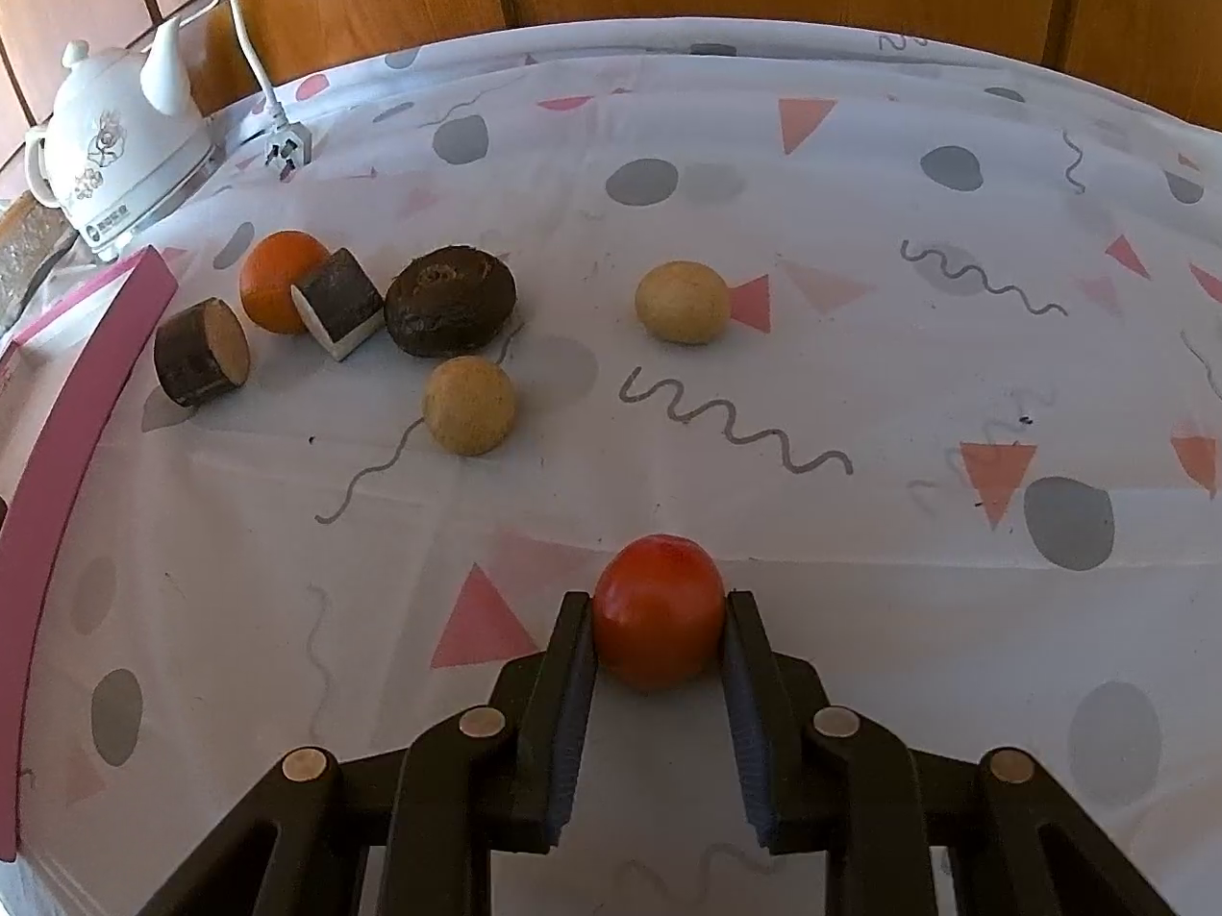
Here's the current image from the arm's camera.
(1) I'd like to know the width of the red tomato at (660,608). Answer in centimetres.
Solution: 2.5 centimetres
